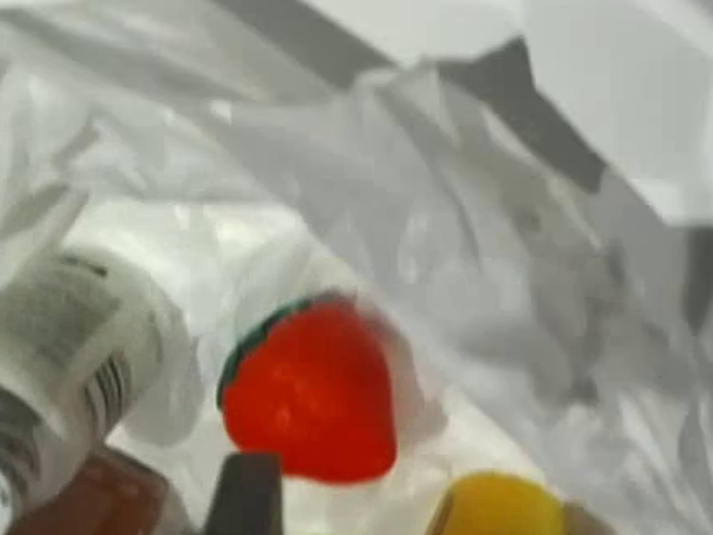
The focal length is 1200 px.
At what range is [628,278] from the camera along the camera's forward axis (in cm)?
26.7

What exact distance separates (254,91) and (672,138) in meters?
0.100

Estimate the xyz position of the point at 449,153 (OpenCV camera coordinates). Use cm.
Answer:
(1.9, -2.3, 24.2)

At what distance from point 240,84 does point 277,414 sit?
0.084 meters

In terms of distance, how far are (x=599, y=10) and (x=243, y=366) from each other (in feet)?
0.390

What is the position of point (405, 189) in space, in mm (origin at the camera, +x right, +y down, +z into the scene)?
(10, -15, 236)

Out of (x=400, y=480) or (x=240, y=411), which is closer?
(x=240, y=411)

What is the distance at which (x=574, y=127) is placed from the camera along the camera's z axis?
0.937 ft

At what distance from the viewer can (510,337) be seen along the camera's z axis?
24.8 centimetres

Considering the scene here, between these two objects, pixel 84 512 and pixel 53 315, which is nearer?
pixel 53 315

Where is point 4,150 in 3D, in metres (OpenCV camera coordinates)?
(-0.085, -0.028, 0.295)

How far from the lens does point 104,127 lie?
0.932ft

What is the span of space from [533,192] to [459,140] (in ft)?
0.072

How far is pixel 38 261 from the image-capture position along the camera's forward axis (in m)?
0.319

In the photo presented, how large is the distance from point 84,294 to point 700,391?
155 millimetres

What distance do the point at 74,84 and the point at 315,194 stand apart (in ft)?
0.197

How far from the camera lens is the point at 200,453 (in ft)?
1.149

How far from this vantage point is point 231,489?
14.2 centimetres

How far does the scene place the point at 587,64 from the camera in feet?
0.914

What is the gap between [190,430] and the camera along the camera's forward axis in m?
0.347
